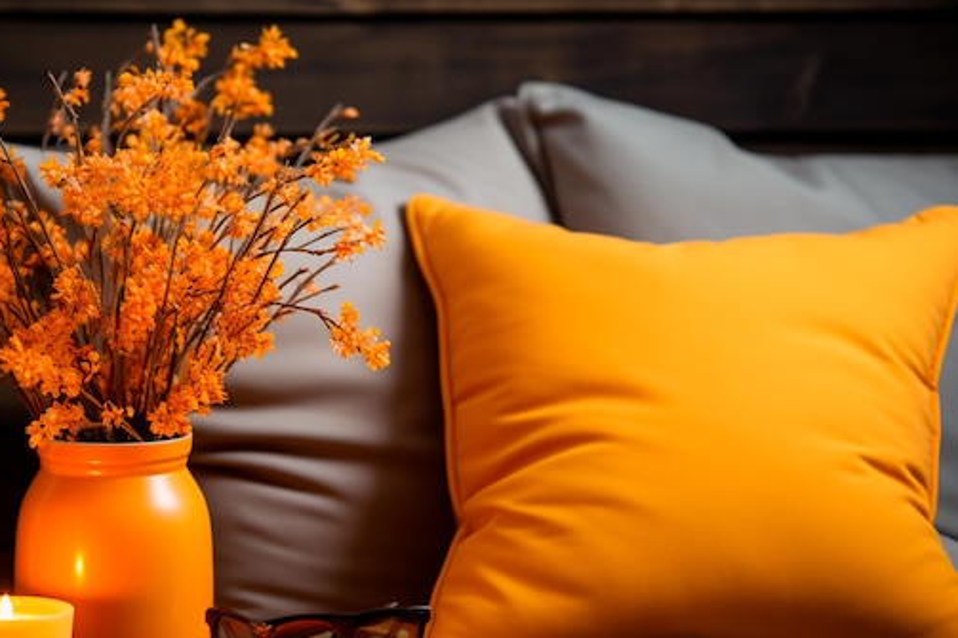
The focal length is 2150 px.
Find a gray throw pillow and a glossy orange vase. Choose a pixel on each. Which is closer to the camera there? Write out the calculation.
Gray throw pillow: at (349, 423), depth ≈ 158.8 cm
Glossy orange vase: at (120, 564), depth ≈ 139.6 cm
Compare the depths: 139.6 < 158.8
Answer: glossy orange vase
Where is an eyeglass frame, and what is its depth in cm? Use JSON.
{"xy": [338, 637], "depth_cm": 139.8}
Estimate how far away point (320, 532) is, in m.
1.568
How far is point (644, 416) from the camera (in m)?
1.467
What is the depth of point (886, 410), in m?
1.495
